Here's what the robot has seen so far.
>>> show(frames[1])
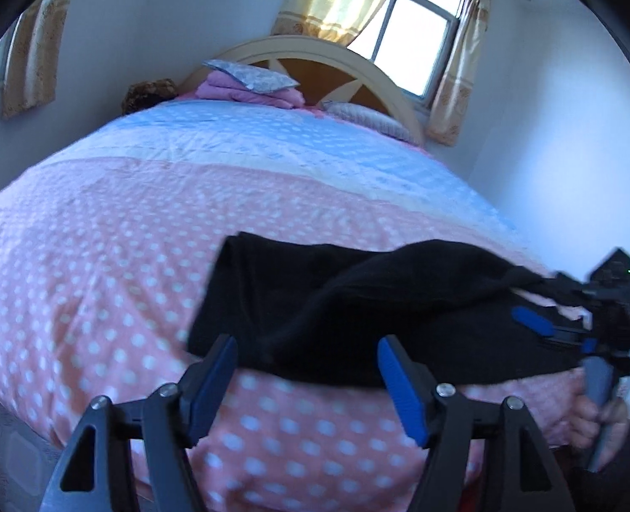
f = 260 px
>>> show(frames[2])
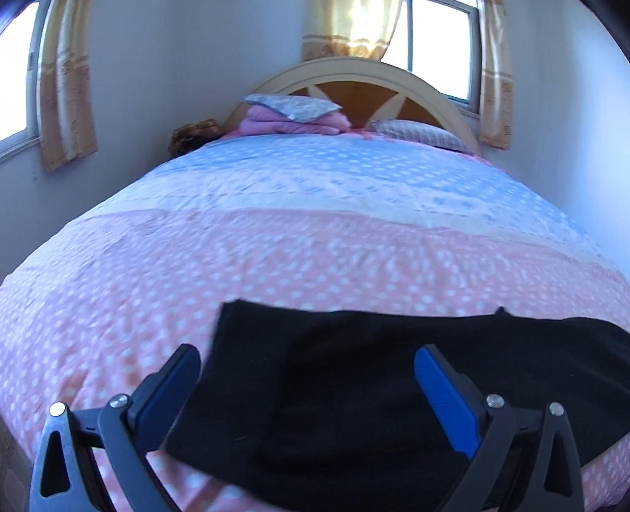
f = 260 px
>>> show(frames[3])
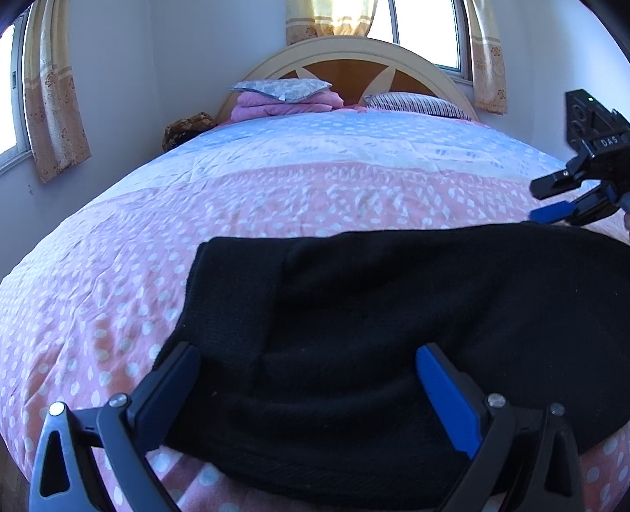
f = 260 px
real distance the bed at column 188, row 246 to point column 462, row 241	20 cm
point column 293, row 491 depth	6 cm
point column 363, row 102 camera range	145 cm
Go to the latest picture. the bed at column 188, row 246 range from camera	20 cm
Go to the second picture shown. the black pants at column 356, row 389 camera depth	14 cm
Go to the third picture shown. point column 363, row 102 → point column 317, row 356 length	175 cm
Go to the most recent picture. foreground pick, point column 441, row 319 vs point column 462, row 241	point column 441, row 319
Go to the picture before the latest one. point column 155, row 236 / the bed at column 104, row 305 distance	15 cm
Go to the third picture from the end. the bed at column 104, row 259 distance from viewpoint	18 cm
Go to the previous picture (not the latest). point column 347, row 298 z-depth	24 cm
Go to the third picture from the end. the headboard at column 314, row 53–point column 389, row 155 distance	112 cm
